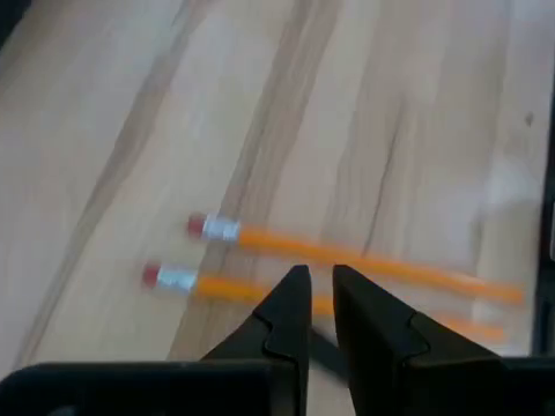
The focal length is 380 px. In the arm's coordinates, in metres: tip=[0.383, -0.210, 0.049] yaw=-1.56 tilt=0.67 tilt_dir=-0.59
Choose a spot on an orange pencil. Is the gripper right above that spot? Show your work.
Orange pencil: pixel (213, 227)
Where the gripper would land: (255, 280)
Error right in the picture ≈ -0.020 m
Error up in the picture ≈ 0.021 m
Picture right, in the arm's axes = (cos(yaw), sin(yaw)) = (cos(-1.56), sin(-1.56)) = (0.011, -1.000)
Picture up, in the arm's axes = (-sin(yaw), cos(yaw)) = (1.000, 0.011)
Move = error right * picture right + error up * picture up = -0.020 * (0.011, -1.000) + 0.021 * (1.000, 0.011) = (0.021, 0.020) m
Target = tip + move = (0.383, -0.210) + (0.021, 0.020) = (0.404, -0.190) m
Distance to move = sqrt(0.021^2 + 0.020^2) = 0.029 m
Lined up (within 0.02 m)? 0.029 >= 0.02, so no
